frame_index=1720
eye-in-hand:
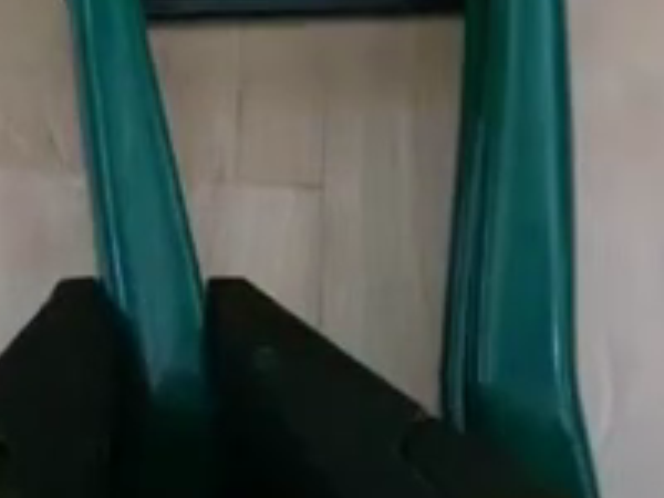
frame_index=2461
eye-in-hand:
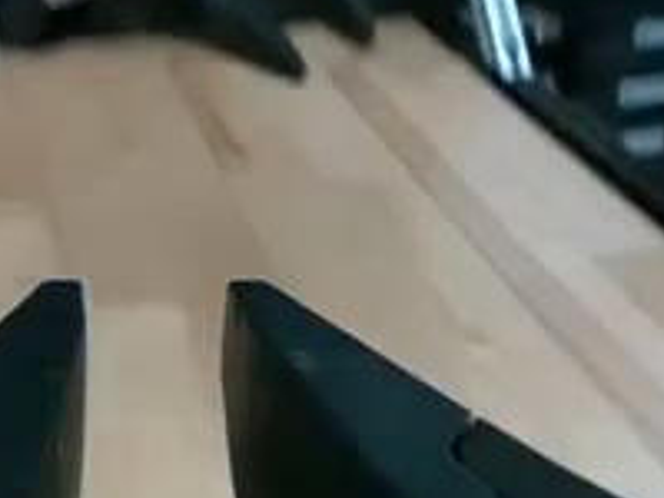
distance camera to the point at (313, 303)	475 mm
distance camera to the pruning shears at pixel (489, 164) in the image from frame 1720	111 mm
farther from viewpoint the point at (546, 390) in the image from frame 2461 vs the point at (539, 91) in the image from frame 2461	The point at (539, 91) in the image from frame 2461
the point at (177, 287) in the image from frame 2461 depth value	476 mm
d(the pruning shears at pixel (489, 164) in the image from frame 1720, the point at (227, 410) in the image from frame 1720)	37 mm
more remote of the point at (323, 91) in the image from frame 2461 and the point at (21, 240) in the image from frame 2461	The point at (323, 91) in the image from frame 2461
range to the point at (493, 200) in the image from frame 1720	110 mm
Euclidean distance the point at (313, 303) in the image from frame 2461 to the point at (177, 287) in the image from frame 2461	59 mm
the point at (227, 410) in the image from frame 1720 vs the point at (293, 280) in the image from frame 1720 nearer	The point at (227, 410) in the image from frame 1720
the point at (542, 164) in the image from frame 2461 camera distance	607 mm
